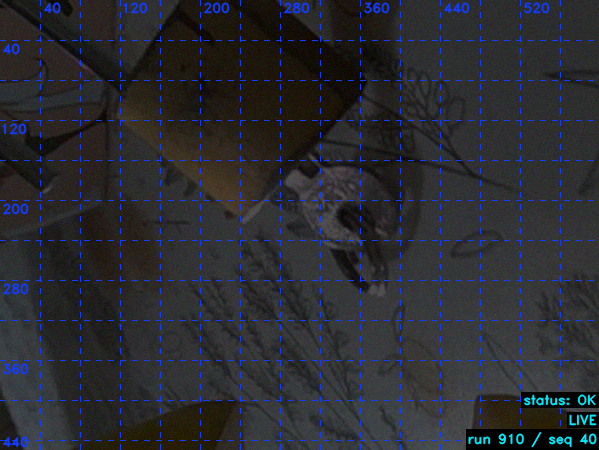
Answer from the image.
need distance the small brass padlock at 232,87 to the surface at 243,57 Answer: That's roughly 0.5 centimetres.
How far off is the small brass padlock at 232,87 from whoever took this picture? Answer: Depth: 10.3 centimetres.
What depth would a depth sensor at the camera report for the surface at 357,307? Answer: That's 13.5 centimetres.
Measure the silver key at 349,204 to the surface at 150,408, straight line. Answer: That's roughly 18.7 centimetres.
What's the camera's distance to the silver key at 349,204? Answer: 12.3 centimetres or so.
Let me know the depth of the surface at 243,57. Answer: Depth: 10.0 centimetres.
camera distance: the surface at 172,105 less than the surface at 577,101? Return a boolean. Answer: false
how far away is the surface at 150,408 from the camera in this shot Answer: 28.7 centimetres, roughly.
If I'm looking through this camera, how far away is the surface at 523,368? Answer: 10.4 centimetres or so.
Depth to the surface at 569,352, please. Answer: It's 9.5 centimetres away.
